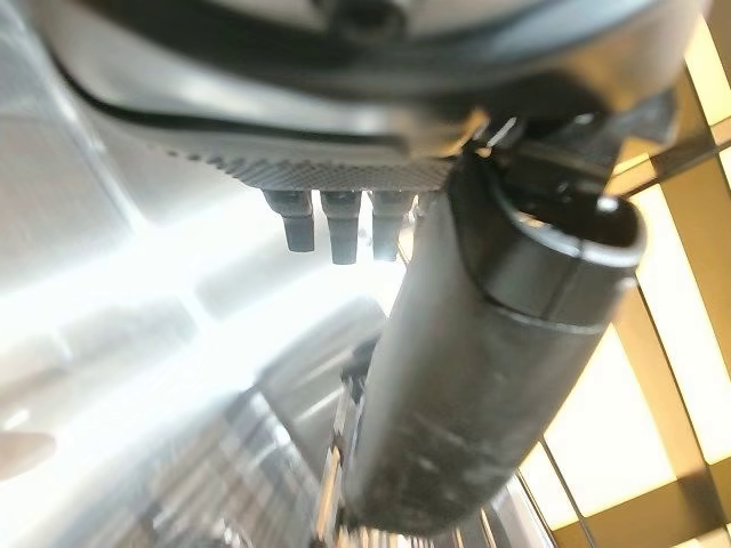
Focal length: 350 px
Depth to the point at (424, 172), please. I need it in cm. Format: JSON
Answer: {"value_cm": 7.4}
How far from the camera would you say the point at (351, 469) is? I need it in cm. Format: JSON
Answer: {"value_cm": 9.3}
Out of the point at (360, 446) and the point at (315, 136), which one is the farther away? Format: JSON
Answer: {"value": "point at (360, 446)"}
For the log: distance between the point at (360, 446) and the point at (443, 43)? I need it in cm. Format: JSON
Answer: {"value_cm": 8.3}
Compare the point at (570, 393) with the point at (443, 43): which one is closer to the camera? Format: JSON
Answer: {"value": "point at (443, 43)"}
